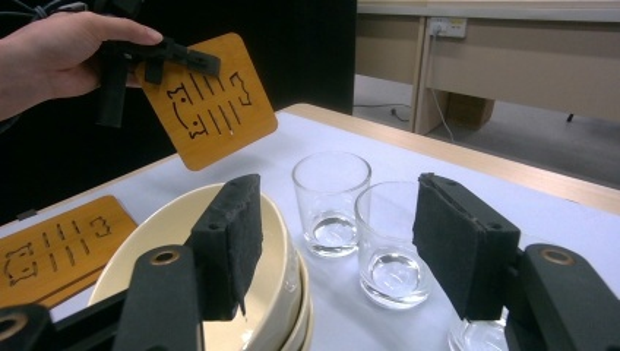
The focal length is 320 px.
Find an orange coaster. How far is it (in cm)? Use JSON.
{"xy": [214, 111], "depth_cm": 40.9}
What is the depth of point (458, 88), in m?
1.61
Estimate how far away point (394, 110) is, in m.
2.32
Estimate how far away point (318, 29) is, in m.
1.52
